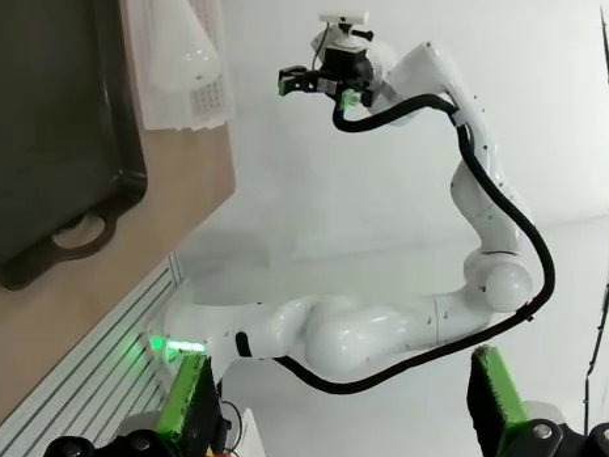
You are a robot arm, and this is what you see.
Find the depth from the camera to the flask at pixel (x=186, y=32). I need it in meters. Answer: Its depth is about 0.590 m.
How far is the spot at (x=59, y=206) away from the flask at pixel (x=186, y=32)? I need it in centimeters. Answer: Just about 30.5 cm.
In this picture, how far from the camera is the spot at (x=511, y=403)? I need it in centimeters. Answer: Roughly 10.5 cm.
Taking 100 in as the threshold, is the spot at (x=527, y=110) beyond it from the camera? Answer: Nope.
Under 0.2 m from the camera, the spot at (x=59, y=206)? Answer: Nope.
